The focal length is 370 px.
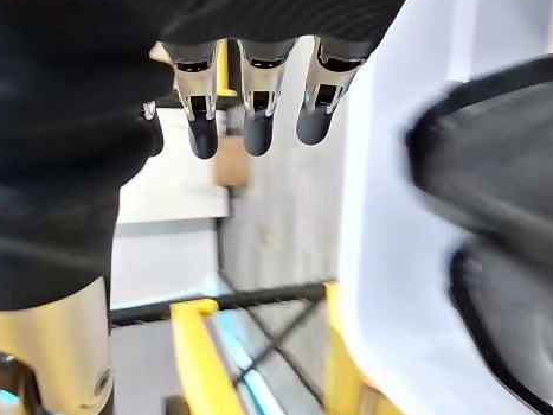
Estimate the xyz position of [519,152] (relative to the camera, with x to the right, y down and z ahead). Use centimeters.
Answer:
(15.0, -3.4, 24.9)

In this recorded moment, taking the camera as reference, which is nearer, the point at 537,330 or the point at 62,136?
the point at 62,136

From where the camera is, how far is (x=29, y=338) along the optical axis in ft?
0.204

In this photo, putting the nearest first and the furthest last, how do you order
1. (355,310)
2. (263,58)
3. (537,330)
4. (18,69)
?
(18,69) < (263,58) < (537,330) < (355,310)

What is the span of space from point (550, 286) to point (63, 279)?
0.865ft

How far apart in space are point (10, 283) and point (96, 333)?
0.021 m

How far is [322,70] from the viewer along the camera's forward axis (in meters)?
0.123

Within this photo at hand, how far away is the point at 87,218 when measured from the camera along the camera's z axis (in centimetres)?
5.8

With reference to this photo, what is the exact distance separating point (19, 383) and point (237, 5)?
8.0 cm

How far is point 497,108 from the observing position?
26.0 cm

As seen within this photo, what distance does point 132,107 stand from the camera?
0.056 meters

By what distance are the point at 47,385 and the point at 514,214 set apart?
0.268 meters

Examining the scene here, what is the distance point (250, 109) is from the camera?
167mm

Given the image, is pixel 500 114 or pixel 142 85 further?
pixel 500 114

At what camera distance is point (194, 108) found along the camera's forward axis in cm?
15.4

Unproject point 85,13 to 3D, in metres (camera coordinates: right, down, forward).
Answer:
(-0.023, -0.024, 0.044)

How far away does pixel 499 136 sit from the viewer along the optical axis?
0.260 m

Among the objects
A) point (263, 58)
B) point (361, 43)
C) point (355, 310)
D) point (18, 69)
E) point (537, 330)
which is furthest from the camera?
point (355, 310)

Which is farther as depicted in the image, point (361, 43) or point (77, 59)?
point (361, 43)

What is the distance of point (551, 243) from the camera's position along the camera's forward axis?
0.234 metres

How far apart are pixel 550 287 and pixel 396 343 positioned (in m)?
0.104

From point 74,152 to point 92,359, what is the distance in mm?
45

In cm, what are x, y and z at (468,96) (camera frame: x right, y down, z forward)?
(13.2, -7.7, 27.6)
